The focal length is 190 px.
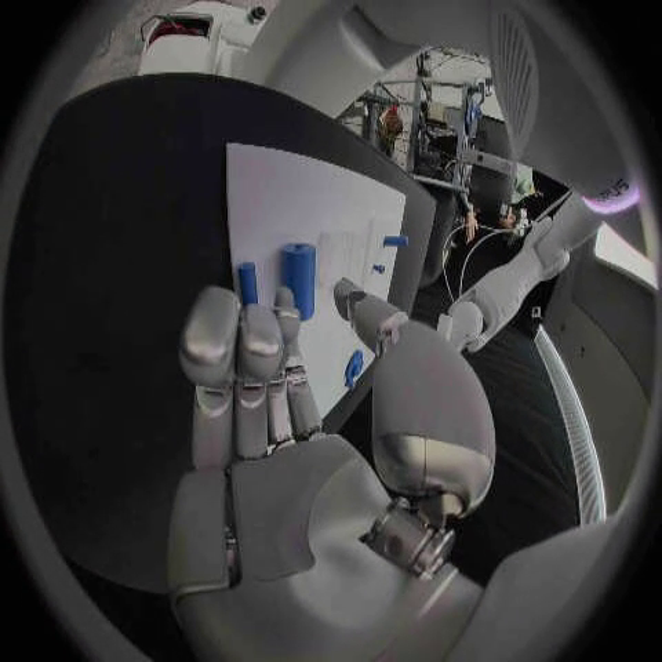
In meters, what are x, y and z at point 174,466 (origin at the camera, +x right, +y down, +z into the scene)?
(-0.176, 0.127, 0.150)

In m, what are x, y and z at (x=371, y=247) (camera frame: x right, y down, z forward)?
(0.076, -0.110, 0.292)

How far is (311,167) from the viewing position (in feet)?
0.521

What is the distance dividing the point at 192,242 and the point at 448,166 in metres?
2.001

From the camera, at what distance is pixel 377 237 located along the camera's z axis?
0.299 m

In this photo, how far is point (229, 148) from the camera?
0.101m

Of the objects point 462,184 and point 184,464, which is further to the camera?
point 462,184

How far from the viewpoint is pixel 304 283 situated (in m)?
0.166

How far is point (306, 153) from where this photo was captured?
5.91 inches

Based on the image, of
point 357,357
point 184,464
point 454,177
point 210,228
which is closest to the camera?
point 210,228

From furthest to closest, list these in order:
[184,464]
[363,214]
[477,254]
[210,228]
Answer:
[477,254] > [363,214] > [184,464] > [210,228]

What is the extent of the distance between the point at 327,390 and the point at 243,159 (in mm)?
330

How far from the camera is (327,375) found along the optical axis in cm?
33.8

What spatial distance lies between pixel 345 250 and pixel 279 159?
0.450 feet

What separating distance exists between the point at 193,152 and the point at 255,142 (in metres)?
0.050

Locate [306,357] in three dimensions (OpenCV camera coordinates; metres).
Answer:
(-0.027, 0.032, 0.261)

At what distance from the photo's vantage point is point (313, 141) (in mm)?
150

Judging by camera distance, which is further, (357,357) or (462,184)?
(462,184)

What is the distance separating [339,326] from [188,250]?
0.783 feet

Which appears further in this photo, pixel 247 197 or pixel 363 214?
pixel 363 214

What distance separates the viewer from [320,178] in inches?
6.80

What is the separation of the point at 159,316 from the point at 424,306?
250.4cm

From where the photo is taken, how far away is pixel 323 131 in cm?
15.2
